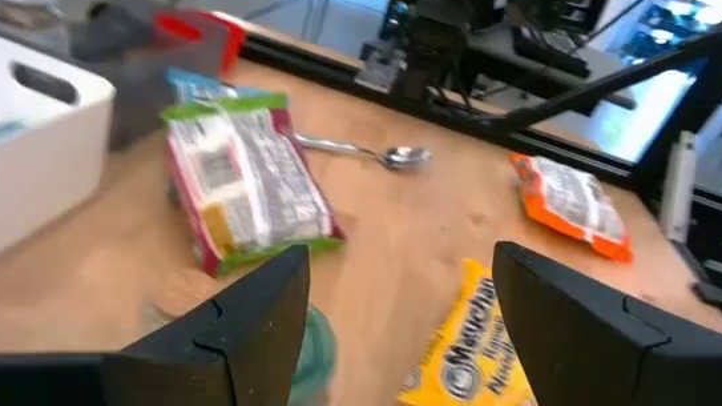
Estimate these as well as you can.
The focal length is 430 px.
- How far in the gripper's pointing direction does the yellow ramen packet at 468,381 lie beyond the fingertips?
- The yellow ramen packet at 468,381 is 86 millimeters ahead.
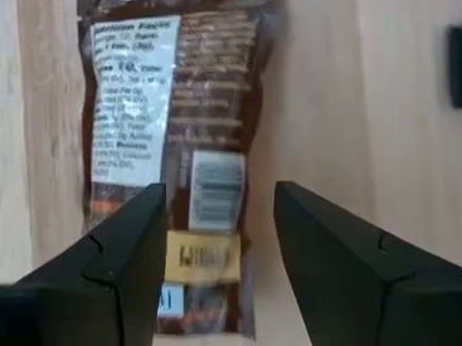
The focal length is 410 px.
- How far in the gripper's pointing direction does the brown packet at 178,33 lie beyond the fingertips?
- The brown packet at 178,33 is 49 millimeters ahead.
